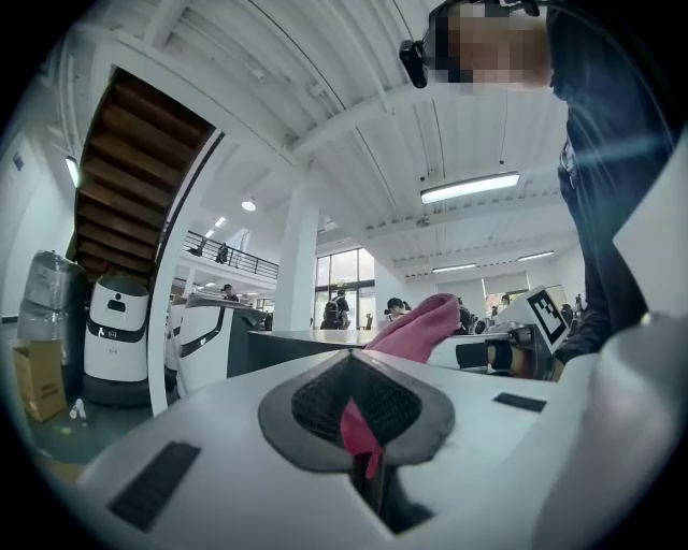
the cloth at (414, 327) range from camera ... 0.13 m
the spot at pixel (288, 280) z-depth ... 1.26 m
